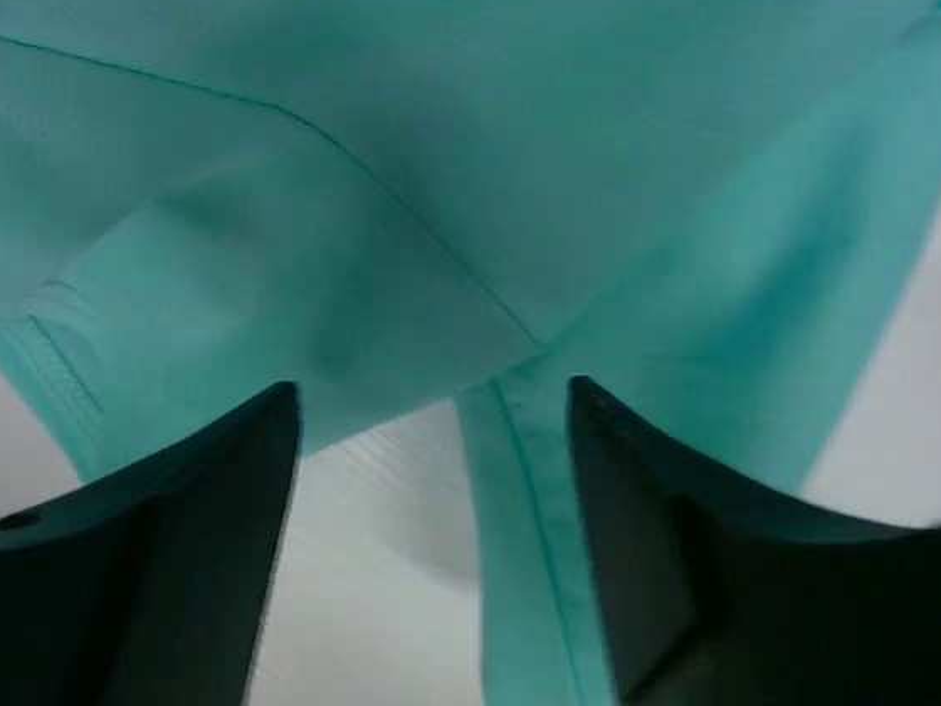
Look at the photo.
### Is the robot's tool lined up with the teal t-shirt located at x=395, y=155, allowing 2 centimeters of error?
no

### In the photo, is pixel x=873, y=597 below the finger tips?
yes

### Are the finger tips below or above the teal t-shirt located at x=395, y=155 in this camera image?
below

